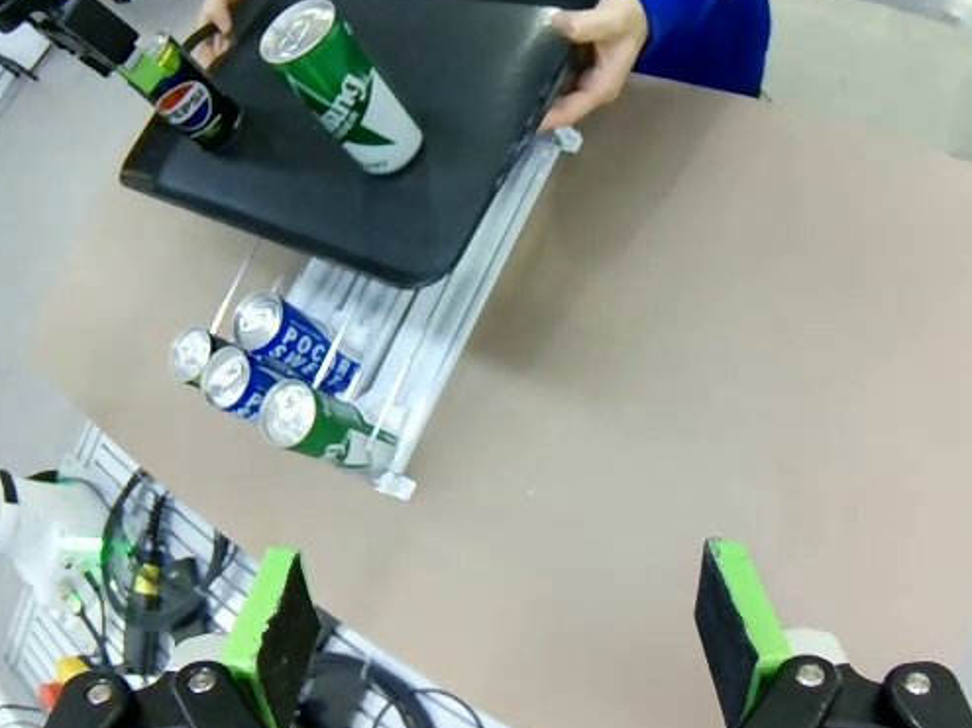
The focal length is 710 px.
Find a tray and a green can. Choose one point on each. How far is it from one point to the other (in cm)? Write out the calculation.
Tray: pixel (452, 28), depth ≈ 54.0 cm
Green can: pixel (305, 420), depth ≈ 50.4 cm
Gap across the image ≈ 32.7 cm
Depth gap = 54.0 - 50.4 = 3.6 cm
Distance = √(gap across the image² + depth gap²) = √(32.7² + 3.6²) = 32.9 cm
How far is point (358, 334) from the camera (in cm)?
67.4
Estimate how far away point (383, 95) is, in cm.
45.6
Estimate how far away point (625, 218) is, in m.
0.631
